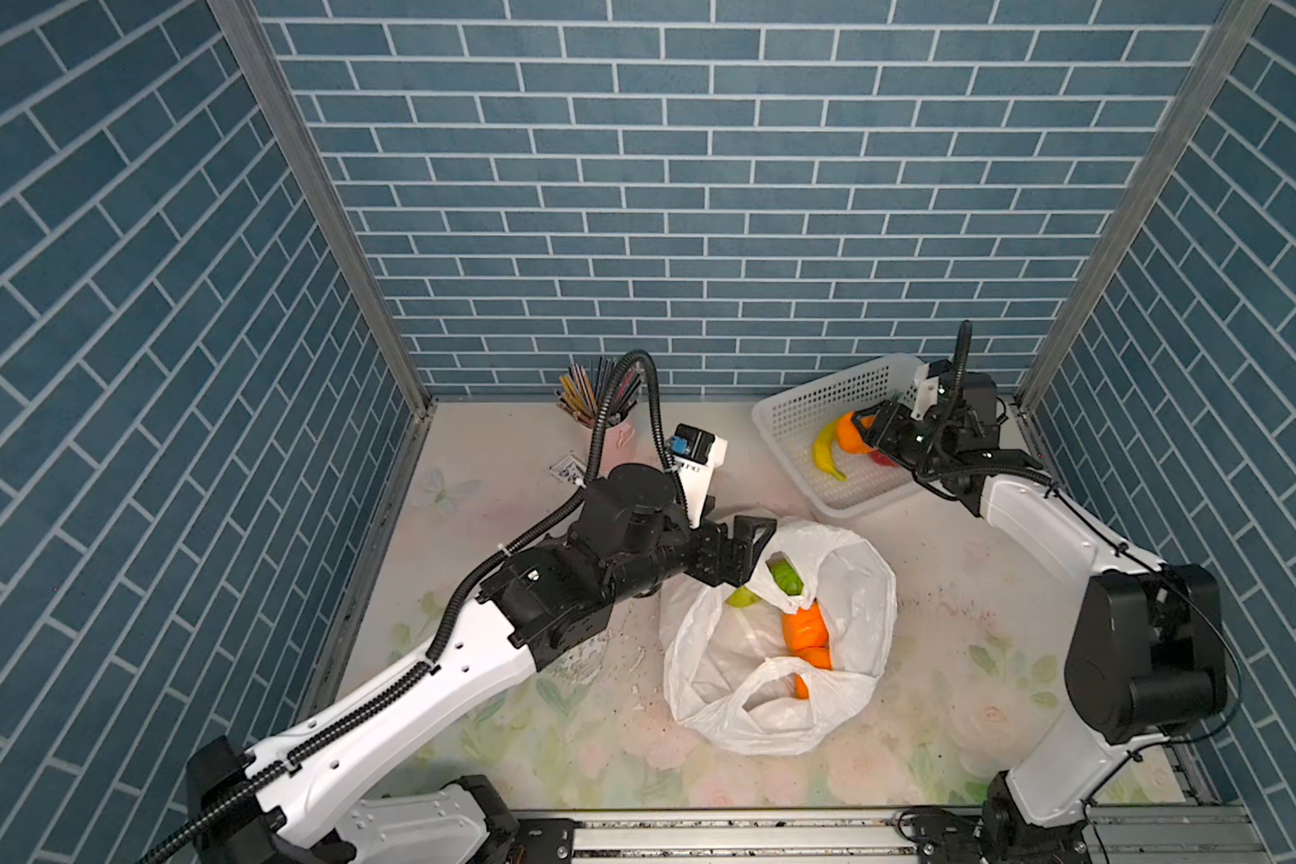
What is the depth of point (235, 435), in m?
0.776
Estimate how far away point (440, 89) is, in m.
0.844
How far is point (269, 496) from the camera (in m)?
0.834
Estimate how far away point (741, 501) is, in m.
1.078
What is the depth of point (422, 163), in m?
0.913
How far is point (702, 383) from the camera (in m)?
1.252
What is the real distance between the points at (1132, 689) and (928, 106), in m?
0.745
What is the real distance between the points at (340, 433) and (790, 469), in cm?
71.3
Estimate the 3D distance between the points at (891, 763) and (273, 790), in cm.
69.1
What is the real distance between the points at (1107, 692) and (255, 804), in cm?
59.2
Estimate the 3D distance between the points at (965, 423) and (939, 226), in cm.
43.2
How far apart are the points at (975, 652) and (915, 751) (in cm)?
17.5
